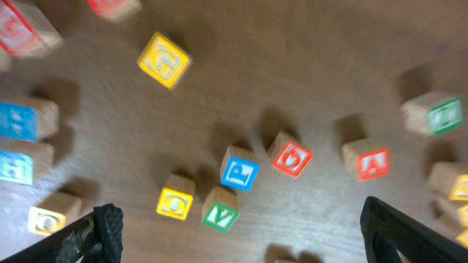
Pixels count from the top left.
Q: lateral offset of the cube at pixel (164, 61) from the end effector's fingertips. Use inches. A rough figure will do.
2 in left

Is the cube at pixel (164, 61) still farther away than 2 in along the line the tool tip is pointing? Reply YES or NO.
YES

